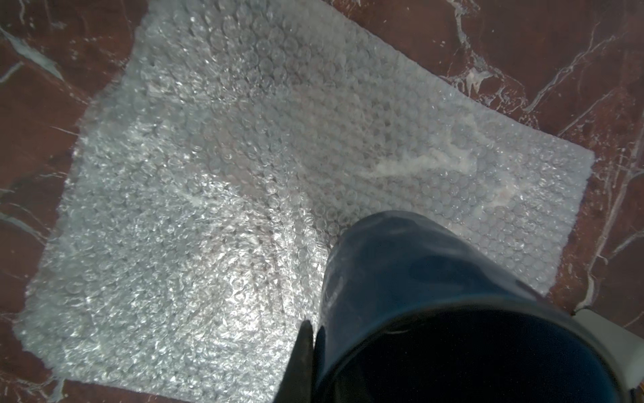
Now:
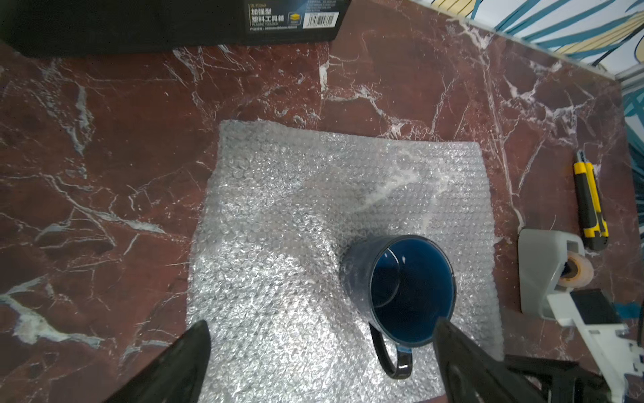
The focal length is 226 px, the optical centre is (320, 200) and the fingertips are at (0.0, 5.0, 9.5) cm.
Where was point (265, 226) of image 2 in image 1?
[208, 131]
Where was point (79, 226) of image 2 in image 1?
out of view
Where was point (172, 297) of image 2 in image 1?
[53, 175]
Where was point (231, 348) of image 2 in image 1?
[114, 271]
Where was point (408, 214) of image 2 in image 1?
[431, 213]
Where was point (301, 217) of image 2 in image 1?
[270, 143]
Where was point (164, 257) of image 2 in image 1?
[54, 115]
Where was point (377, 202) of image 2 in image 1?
[393, 175]
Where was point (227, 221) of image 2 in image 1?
[149, 95]
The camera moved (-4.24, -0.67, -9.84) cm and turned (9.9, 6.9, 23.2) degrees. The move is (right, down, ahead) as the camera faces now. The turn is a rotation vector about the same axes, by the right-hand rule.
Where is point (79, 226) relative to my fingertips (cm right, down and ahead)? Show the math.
Same point in image 1: out of view, so can't triangulate
Depth ≈ 21.4 cm
Right of the camera ≈ -23.0 cm
Down from the camera ≈ 2.3 cm
From the fingertips = (right, down, depth) - fingertips = (-23.0, 2.3, 21.4) - (0.0, 5.0, 9.5) = (-23.0, -2.7, 11.9) cm
Would closing now pinch that exact spot? no
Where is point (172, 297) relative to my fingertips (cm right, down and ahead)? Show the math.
Same point in image 1: (53, 175)
Lens distortion: small
Corrected for the turn = (53, 175) rotated by (-9.9, -6.9, -23.2) degrees = (-13, 350)
Disparity in x = -13 - 172 = -185 px
Pixels from centre = -13 - 320 = -333 px
Depth = (focal length × move right - pixels from centre × move ahead) / disparity = (226 × (-4.24) - (-333) × (-9.84)) / (-185) = (-958.24 - 3276.72) / (-185) = -4234.96 / (-185) = 22.9 cm
Right of the camera ≈ -15.1 cm
Down from the camera ≈ 9.2 cm
From the fingertips = (right, down, depth) - fingertips = (-15.1, 9.2, 22.9) - (0.0, 5.0, 9.5) = (-15.1, 4.2, 13.4) cm
Would closing now pinch that exact spot? no
